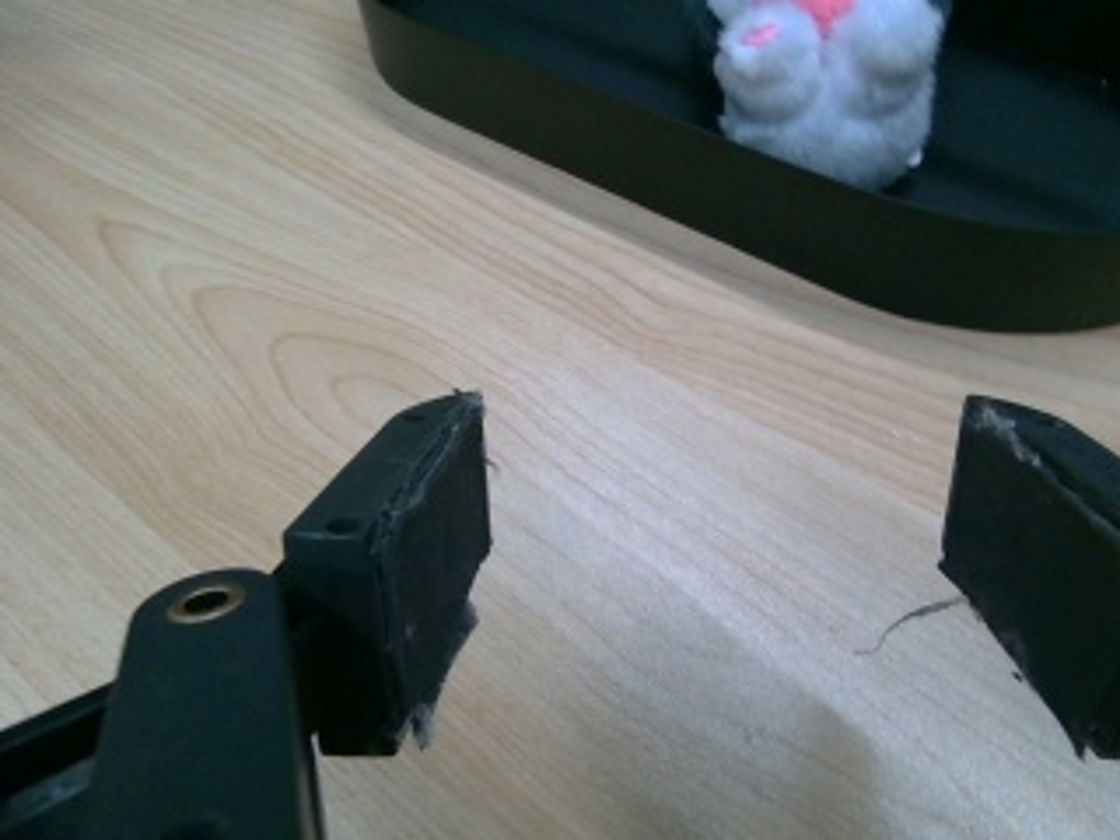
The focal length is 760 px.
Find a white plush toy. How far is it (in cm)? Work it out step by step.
Pixel: (824, 61)
Opposite edges: (726, 94), (932, 94)
Apparent span = 932 - 726 = 206 px
Real span ~ 5.2 cm
Distance = focal length * real span / apparent span = 760 * 5.2 / 206 = 19.2 cm
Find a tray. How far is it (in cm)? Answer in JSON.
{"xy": [1114, 145], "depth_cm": 23.4}
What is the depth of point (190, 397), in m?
0.165
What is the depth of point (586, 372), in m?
0.171
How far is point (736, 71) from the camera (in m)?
0.180
